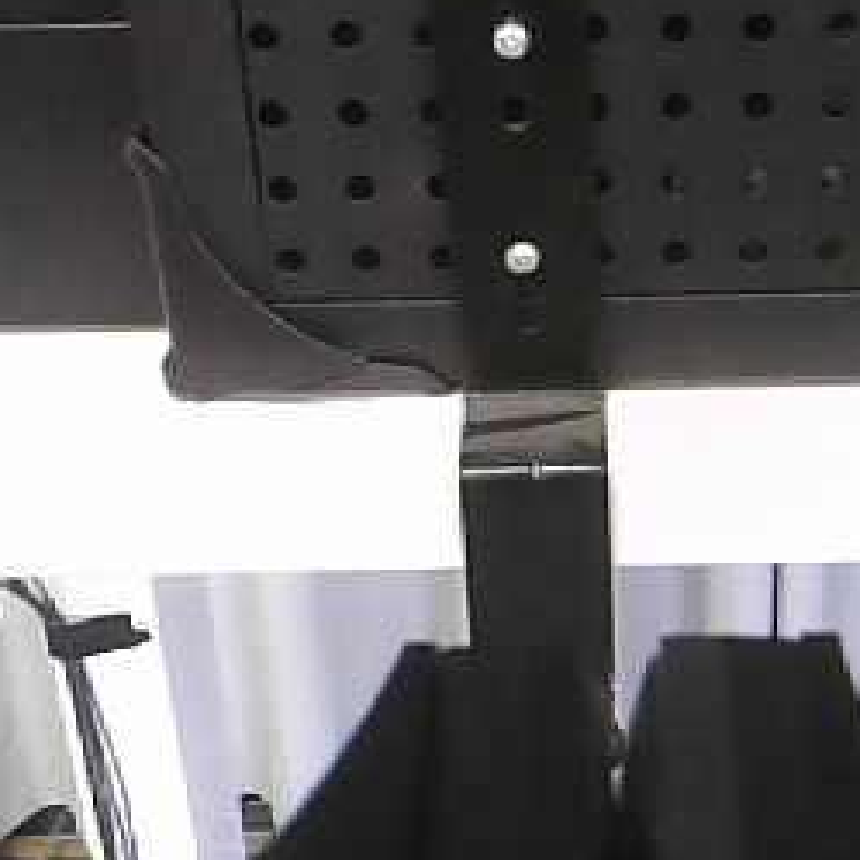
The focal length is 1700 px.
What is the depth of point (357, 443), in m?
0.365
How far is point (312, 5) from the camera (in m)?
0.329
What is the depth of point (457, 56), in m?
0.332
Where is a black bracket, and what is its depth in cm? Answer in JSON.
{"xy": [505, 18], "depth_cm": 32.8}
